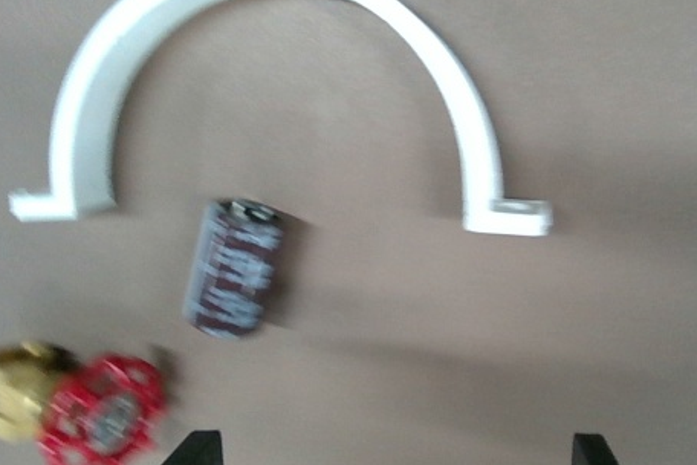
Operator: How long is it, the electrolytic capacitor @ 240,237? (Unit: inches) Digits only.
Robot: 2.0
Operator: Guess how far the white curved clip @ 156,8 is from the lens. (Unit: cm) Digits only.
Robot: 20.2
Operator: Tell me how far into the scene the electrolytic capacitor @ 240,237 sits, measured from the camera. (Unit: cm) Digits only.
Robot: 20.8
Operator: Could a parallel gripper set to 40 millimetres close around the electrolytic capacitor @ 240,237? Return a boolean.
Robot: True
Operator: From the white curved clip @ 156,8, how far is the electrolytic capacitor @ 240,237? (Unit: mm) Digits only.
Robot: 83
